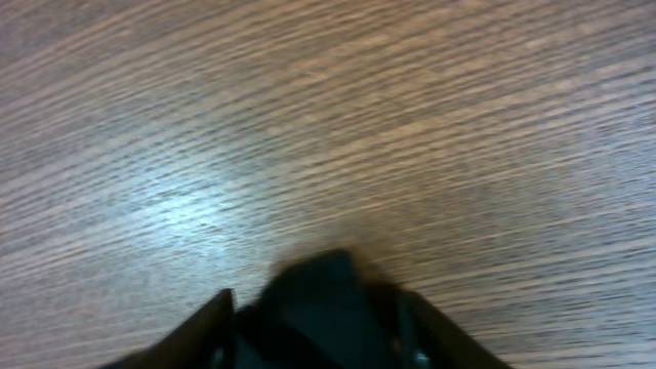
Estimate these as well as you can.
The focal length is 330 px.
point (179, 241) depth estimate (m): 0.115
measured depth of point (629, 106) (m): 0.082
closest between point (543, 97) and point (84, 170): point (543, 97)
